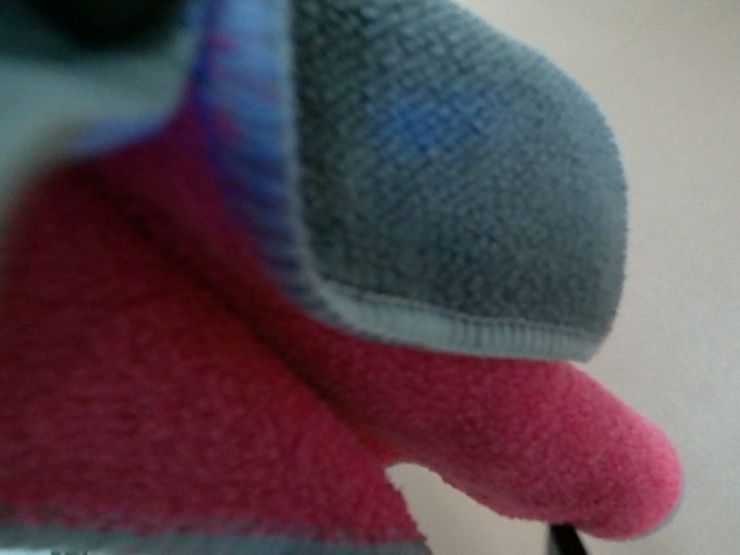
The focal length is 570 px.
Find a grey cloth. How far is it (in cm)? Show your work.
Position in the image: (461, 179)
Opposite edges: (435, 347), (467, 12)
Apparent size = sqrt((467 - 435)**2 + (347 - 12)**2) = 337 px
True size ~ 4.7 cm
Distance from the camera = focal length * true size / apparent size = 570 * 4.7 / 337 = 7.9 cm
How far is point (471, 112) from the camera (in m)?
0.078
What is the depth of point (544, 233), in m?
0.087
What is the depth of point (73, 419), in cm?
6.5
